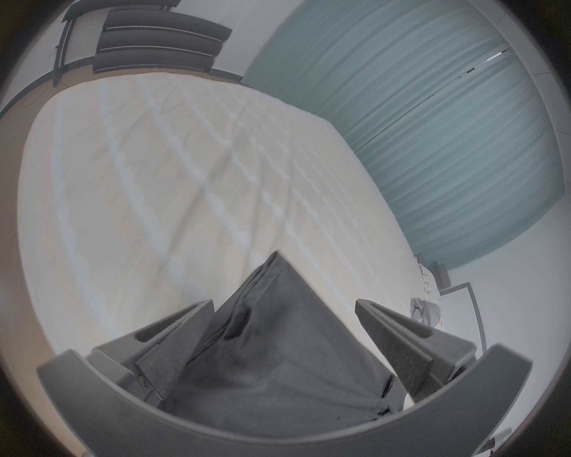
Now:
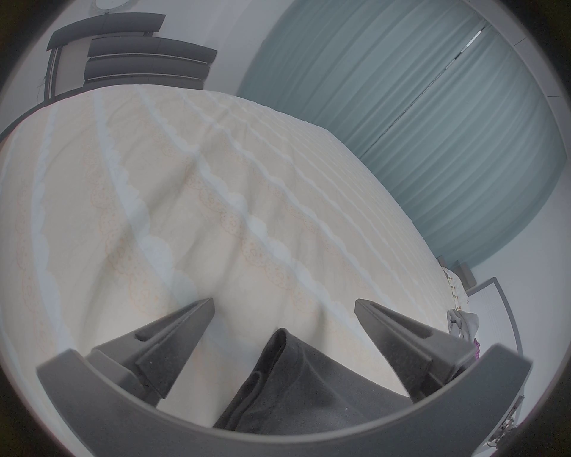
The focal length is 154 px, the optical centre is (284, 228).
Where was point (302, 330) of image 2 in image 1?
[285, 255]
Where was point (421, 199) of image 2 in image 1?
[410, 198]
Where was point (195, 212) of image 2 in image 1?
[233, 185]
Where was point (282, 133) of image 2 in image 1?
[286, 128]
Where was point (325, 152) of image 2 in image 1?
[320, 146]
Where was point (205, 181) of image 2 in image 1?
[237, 167]
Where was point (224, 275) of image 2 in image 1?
[248, 218]
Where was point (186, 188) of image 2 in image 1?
[226, 170]
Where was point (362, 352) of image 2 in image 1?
[321, 282]
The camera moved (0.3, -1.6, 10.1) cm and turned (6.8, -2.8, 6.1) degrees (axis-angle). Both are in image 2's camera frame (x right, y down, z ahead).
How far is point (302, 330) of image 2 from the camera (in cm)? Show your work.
Match in image 1: (285, 255)
Lens distortion: too large to triangulate
Estimated depth: about 10.1 cm
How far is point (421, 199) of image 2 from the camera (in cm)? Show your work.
Match in image 1: (410, 198)
Lens distortion: too large to triangulate
Estimated depth: about 106.7 cm
